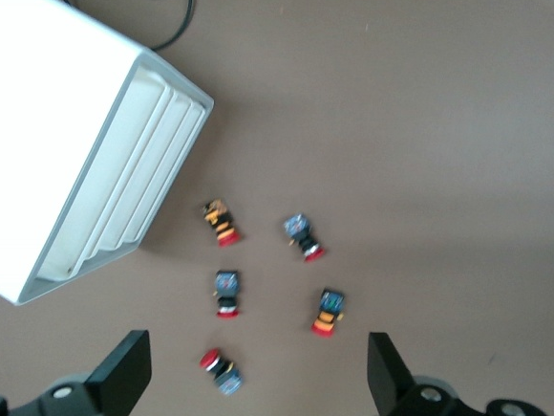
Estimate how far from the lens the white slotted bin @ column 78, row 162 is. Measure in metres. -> 0.347 m
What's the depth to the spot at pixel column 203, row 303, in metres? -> 0.657 m
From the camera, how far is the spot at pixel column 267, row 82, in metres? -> 0.612 m
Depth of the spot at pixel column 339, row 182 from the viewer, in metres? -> 0.621 m
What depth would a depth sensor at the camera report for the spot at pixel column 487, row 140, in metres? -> 0.599 m
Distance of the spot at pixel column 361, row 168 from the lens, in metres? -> 0.616 m
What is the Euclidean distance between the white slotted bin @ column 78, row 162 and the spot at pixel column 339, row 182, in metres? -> 0.399 m
